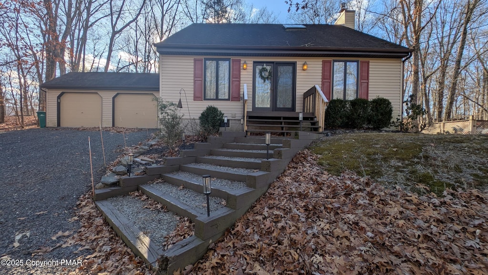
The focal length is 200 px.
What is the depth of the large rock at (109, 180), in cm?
416.8
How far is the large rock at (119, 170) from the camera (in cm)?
442.6
